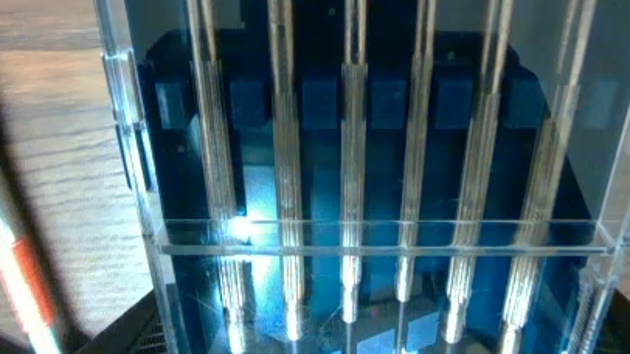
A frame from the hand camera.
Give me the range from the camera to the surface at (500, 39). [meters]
0.062 meters
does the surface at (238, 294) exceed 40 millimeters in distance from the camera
Yes
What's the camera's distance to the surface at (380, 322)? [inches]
3.2 inches
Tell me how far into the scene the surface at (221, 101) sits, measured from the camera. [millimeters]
67 millimeters
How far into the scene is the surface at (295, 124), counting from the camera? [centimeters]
6.8 centimeters
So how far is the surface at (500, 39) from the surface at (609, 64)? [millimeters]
14 millimeters
